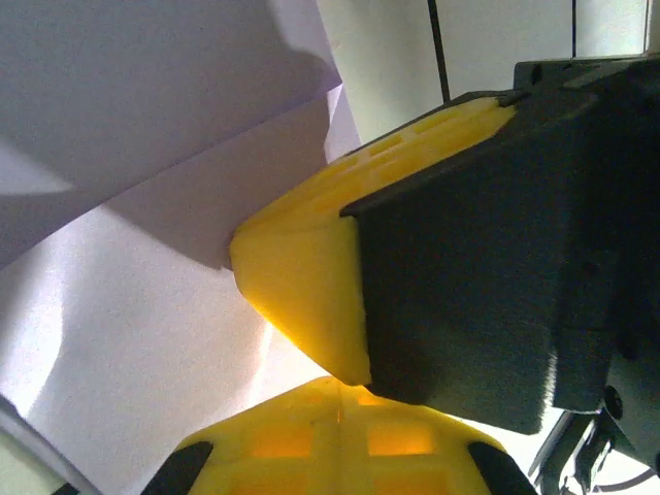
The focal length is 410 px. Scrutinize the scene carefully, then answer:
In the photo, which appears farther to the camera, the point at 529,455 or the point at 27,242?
the point at 529,455

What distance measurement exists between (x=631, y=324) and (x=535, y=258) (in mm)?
30

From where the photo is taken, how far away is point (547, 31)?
0.551 feet

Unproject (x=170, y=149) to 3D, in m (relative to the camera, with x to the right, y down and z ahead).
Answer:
(-0.032, -0.020, 0.081)

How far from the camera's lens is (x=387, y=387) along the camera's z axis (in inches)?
2.93

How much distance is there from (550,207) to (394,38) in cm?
7.9

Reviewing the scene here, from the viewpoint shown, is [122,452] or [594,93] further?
[122,452]

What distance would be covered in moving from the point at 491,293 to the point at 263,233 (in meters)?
0.042

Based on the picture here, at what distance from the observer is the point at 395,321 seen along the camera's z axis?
0.224 feet

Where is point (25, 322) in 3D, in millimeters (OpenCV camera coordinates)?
(-53, 13, 71)

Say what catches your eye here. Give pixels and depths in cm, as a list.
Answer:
- paper (124,340): 8.2 cm

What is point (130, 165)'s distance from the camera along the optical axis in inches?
3.04

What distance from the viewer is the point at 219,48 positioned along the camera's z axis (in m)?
0.084

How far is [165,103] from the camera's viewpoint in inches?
3.11

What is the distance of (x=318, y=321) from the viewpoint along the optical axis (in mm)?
74

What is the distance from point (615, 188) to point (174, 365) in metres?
0.090

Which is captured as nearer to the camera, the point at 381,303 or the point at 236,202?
the point at 381,303

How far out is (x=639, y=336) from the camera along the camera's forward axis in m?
0.072
